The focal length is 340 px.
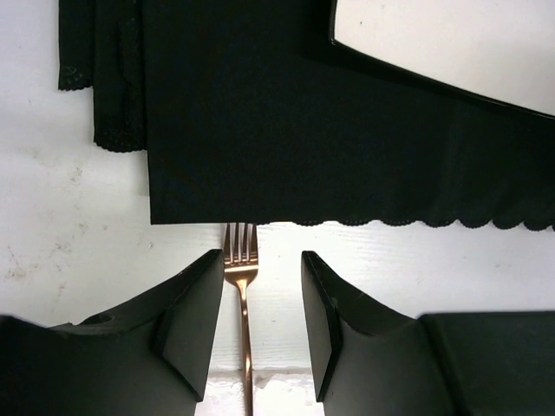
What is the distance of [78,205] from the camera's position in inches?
8.32

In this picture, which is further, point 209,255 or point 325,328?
point 209,255

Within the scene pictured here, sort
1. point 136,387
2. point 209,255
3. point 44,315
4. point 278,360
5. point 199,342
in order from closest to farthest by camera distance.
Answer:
point 136,387 < point 199,342 < point 209,255 < point 44,315 < point 278,360

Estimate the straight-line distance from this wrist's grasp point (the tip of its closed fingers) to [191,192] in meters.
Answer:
0.085

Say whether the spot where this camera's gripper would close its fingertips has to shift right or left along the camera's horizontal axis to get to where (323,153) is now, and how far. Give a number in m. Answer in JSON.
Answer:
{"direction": "right", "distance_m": 0.035}

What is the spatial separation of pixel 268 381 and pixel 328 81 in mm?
250

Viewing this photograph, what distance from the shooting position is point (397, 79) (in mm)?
225

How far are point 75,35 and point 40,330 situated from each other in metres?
0.190

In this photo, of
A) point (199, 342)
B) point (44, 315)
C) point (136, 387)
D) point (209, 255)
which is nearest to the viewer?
point (136, 387)

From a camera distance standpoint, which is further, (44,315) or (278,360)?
(278,360)

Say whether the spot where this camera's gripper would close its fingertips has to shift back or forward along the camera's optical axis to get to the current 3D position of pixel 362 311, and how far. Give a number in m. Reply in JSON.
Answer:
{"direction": "back", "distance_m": 0.072}

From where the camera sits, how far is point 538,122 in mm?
262

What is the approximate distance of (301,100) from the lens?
0.216 meters

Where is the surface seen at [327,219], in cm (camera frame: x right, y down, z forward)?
(3.5, 0.5, 25.3)

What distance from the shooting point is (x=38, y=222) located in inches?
8.24

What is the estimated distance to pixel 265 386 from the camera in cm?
30.0

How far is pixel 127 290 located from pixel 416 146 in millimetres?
232

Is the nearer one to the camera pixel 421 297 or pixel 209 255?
pixel 209 255

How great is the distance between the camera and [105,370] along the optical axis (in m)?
0.052

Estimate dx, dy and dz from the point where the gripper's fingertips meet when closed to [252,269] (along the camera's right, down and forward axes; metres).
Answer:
(-0.014, 0.026, 0.104)

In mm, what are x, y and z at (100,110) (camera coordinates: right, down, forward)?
(-100, -57, 187)

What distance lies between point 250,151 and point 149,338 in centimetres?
16.7

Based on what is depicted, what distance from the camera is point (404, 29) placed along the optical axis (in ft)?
0.658

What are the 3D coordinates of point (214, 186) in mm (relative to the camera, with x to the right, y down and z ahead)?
(-42, -17, 218)

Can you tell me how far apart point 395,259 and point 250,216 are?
136mm

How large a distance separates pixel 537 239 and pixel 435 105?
0.610 ft

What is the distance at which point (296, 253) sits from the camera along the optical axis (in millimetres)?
261
